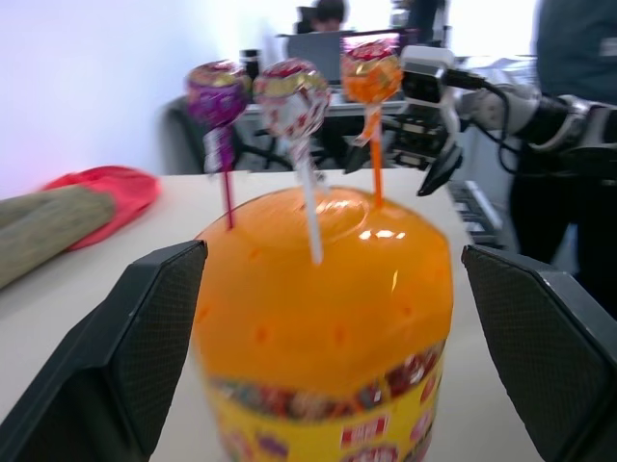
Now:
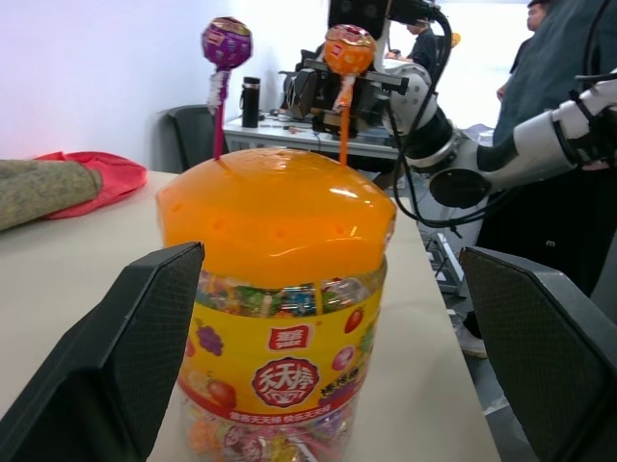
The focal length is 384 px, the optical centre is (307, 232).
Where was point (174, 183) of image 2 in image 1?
hidden
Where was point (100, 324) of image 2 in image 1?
on the gripper
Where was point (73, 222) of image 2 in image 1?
[96, 250]
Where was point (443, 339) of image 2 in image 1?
hidden
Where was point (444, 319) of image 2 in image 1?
hidden
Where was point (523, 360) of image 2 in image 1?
on the gripper
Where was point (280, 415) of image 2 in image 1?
out of view
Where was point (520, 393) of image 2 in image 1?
on the gripper
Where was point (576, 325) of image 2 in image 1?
on the gripper
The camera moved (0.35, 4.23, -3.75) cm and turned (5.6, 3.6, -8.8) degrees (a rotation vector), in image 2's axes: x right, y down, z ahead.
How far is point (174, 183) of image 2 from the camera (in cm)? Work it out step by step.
Match in image 1: hidden, so can't triangulate
Depth ≈ 19.2 cm
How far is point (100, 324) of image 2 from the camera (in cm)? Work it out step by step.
Match in image 1: it moves with the camera, so can't triangulate
Depth ≈ 6.1 cm
